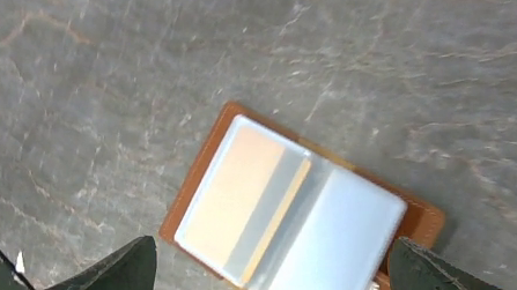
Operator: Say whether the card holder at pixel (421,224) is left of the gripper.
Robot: No
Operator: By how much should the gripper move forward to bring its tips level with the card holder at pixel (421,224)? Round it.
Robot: Looks like 2 inches.
